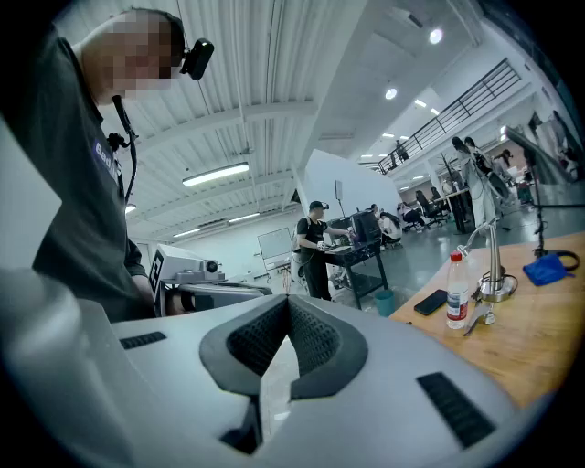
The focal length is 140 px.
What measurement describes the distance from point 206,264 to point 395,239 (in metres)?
3.310

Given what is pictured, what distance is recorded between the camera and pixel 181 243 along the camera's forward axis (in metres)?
4.355

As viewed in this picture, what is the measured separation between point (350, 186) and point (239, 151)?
2.914 metres

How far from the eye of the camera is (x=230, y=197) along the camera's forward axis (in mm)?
3879

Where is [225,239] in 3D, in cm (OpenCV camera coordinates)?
(-236.6, 26.9, 461.6)

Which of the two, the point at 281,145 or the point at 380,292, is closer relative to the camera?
the point at 380,292

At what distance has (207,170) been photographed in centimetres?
236.6

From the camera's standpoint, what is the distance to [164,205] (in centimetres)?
288.4

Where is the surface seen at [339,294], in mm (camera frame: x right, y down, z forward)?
(842, 1123, 2248)

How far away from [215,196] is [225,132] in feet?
6.092

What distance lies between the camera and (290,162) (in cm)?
304.2

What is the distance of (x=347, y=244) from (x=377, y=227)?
181.6 centimetres

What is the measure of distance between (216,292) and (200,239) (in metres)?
5.434

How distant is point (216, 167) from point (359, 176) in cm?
376.0

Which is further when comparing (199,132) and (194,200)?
(194,200)

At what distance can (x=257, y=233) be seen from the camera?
15.981 ft

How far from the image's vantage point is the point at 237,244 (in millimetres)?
4665

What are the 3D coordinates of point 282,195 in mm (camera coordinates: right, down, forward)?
(-324, -1293, 4807)

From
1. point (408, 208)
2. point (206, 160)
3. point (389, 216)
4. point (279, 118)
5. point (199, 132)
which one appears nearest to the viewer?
point (199, 132)

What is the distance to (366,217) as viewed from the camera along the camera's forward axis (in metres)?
3.290

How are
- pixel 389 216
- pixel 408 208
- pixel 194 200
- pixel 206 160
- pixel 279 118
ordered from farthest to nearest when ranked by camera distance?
pixel 408 208 → pixel 194 200 → pixel 389 216 → pixel 206 160 → pixel 279 118

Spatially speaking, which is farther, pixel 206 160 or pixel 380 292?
pixel 206 160

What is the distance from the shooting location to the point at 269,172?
10.617 ft
